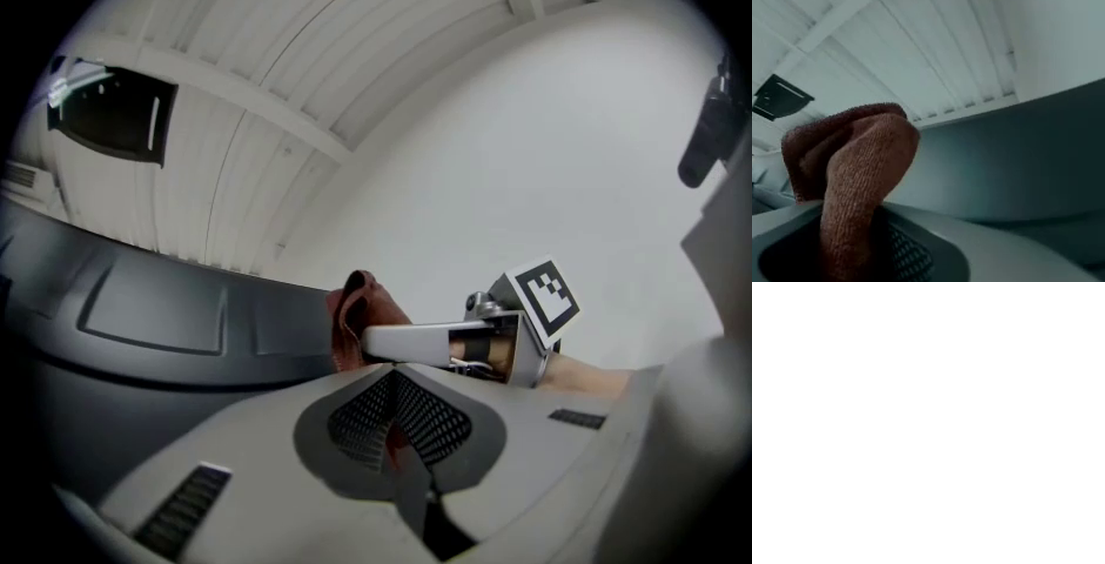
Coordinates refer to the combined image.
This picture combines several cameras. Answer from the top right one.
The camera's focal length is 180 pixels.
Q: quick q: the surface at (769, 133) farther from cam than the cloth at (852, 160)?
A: Yes
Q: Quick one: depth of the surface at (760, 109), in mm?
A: 354 mm
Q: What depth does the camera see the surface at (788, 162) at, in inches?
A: 3.5 in
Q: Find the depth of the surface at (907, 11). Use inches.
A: 43.6 in
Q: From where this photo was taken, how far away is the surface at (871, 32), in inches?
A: 47.9 in
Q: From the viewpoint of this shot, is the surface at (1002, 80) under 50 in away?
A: No
